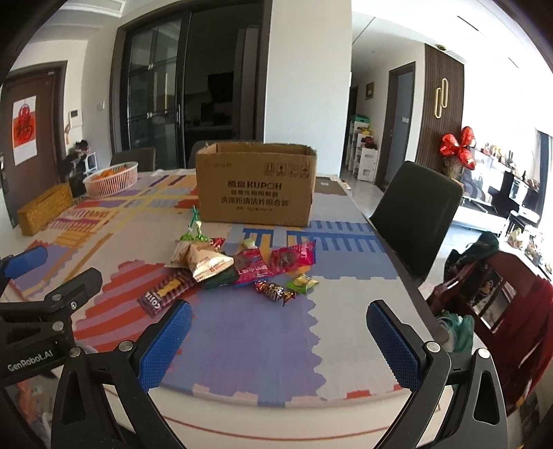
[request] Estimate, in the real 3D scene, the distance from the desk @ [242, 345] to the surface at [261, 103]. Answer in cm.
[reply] Taking depth into account, the desk @ [242, 345] and the surface at [261, 103] are 155.4 cm apart.
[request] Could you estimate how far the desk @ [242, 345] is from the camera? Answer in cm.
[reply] Seen from the camera, the desk @ [242, 345] lies at a depth of 21.1 cm.
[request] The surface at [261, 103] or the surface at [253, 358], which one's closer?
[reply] In this photo, of the surface at [253, 358] and the surface at [261, 103], the one closer to the camera is the surface at [253, 358].
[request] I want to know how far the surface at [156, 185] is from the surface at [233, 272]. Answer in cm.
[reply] Going straight from the surface at [156, 185] to the surface at [233, 272] covers 58.1 cm.
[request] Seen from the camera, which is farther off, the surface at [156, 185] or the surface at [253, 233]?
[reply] When the surface at [156, 185] and the surface at [253, 233] are compared by camera distance, the farther is the surface at [156, 185].
